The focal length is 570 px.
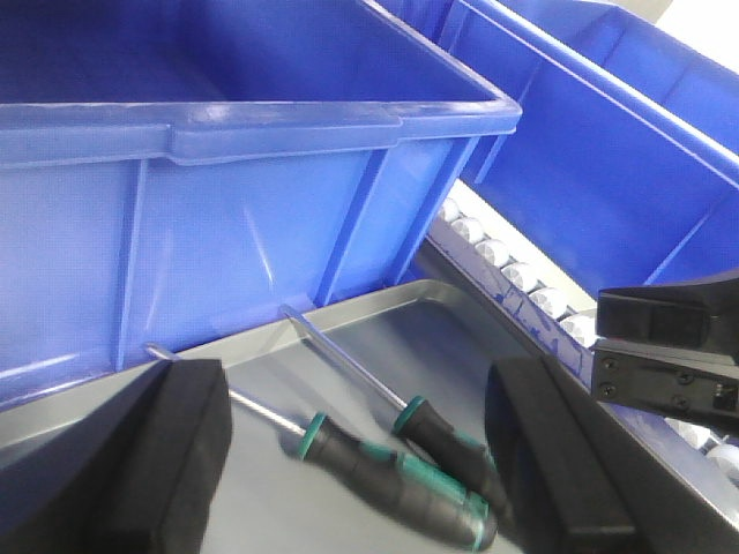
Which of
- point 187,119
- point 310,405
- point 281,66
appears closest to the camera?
point 187,119

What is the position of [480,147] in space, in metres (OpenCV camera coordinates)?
(0.129, -0.108, 0.587)

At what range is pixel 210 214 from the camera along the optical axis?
27.2 cm

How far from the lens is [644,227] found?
475mm

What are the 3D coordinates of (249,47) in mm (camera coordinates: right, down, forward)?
(-102, -196, 551)

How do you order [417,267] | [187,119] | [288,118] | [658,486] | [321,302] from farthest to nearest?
1. [417,267]
2. [321,302]
3. [288,118]
4. [187,119]
5. [658,486]

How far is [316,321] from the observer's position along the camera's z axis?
377 millimetres

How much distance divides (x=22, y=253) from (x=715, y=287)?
299 millimetres

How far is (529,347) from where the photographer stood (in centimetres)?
41.9

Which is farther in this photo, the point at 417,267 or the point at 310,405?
the point at 417,267

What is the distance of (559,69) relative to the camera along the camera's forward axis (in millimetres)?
495

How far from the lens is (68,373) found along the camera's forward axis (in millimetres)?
287

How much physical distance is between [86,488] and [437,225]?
0.446m

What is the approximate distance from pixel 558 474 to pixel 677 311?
0.224 m

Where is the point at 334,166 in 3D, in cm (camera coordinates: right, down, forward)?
(-1.1, -4.5, 30.2)

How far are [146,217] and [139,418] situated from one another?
0.572ft

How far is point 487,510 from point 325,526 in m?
0.086

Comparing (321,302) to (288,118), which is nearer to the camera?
(288,118)

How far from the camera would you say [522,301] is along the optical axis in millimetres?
450

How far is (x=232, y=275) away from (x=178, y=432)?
0.232 metres

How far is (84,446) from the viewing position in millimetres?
79

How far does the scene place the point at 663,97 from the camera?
709 mm

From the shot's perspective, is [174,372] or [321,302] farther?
[321,302]
